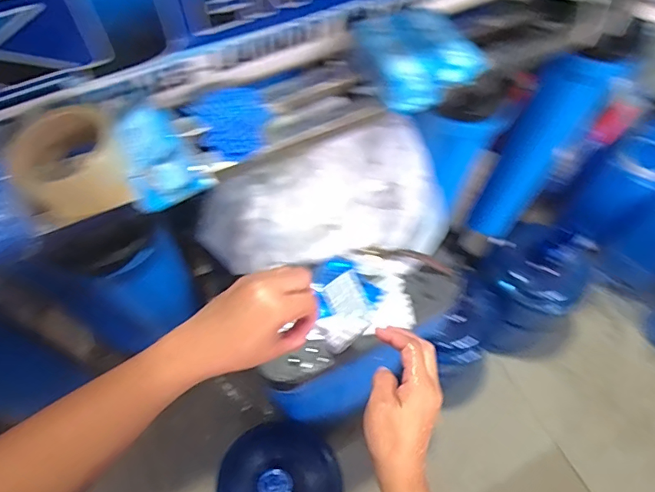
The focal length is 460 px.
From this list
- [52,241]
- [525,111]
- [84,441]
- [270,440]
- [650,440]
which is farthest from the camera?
[650,440]

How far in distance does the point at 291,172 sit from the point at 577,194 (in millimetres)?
1148

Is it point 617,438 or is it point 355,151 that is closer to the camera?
point 355,151

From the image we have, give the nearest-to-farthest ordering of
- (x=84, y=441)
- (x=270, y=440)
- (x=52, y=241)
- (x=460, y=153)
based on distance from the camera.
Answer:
(x=84, y=441) < (x=52, y=241) < (x=460, y=153) < (x=270, y=440)

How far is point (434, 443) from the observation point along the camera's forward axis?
132.9cm

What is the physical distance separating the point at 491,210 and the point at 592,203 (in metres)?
0.591

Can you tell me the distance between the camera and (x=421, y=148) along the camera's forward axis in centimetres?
65.3

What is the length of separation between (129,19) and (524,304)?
110.3 cm

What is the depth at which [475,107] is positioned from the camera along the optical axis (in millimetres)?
592

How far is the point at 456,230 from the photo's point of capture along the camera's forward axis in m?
1.365

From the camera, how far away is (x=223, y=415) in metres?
1.735

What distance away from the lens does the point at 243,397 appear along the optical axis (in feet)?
5.803

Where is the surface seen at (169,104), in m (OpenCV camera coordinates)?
(-0.180, -0.160, 0.520)

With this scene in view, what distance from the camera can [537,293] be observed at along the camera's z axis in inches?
45.47

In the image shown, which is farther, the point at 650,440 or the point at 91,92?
the point at 650,440

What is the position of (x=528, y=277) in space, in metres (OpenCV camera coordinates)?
(0.495, 0.079, 1.164)

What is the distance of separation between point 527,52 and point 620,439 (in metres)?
1.259

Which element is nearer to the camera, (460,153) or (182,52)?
(182,52)

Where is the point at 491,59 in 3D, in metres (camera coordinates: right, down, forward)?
(0.184, -0.210, 0.530)

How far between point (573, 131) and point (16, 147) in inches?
33.36

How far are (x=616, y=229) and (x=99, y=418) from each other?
1.437m

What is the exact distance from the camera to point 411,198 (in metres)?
0.685

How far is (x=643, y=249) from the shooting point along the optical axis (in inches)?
52.88
